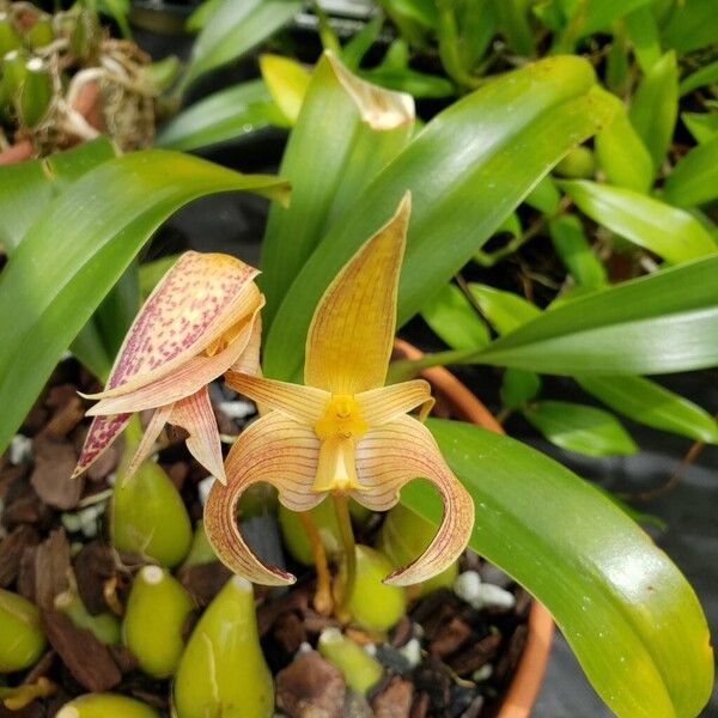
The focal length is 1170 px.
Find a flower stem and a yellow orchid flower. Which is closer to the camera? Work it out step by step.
Flower stem: at (347, 547), depth: about 30.2 cm
Yellow orchid flower: at (341, 421), depth: about 26.5 cm
Compare the depths: 26.5 < 30.2
Closer to the camera: yellow orchid flower
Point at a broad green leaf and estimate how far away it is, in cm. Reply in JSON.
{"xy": [451, 189], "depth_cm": 32.8}
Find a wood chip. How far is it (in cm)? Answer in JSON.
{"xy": [81, 652], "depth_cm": 32.6}
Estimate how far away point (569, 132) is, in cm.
33.2
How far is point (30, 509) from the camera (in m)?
0.366
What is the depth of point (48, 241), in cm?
30.9
